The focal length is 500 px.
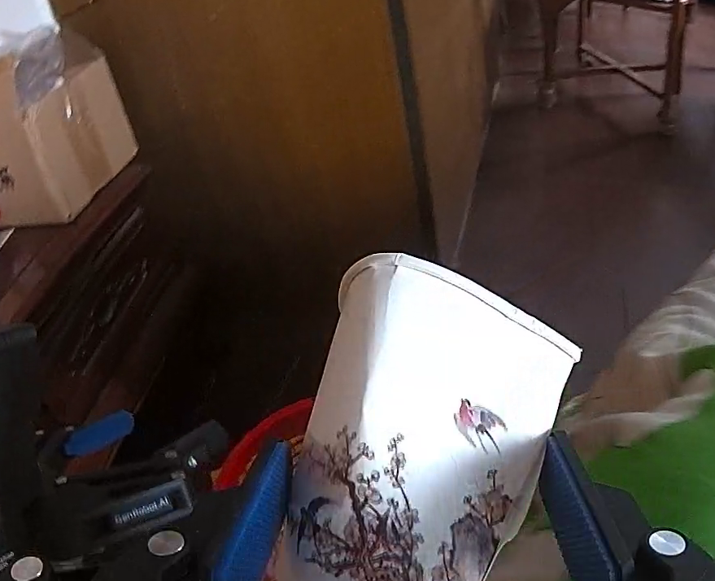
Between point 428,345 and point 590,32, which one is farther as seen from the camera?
point 590,32

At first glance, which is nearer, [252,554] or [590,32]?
[252,554]

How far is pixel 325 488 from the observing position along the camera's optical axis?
0.099 meters

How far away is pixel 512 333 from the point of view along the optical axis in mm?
107

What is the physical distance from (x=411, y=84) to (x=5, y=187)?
0.609 m

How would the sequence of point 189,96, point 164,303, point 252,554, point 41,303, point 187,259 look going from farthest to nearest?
point 187,259 → point 164,303 → point 189,96 → point 41,303 → point 252,554

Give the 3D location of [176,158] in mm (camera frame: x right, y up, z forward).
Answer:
(-295, 214, 757)

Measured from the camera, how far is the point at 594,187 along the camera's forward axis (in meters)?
1.137

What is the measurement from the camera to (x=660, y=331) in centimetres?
21.7

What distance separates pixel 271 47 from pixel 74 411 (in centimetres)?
54.2

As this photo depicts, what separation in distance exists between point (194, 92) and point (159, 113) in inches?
3.21

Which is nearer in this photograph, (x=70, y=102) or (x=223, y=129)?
(x=70, y=102)

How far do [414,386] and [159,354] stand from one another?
2.400 ft

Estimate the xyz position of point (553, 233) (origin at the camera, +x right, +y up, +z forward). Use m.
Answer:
(0.426, 0.128, 1.038)

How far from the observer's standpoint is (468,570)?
9.4 centimetres

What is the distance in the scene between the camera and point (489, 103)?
1.400m

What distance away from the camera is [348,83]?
60.2 cm

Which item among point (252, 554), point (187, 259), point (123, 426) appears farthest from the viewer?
point (187, 259)

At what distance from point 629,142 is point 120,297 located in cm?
134.5

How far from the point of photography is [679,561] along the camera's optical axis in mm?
57

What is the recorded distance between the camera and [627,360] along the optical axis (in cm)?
23.3

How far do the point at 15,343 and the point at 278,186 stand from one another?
59.6cm

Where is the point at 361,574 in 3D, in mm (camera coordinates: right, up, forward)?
(0, -57, 90)
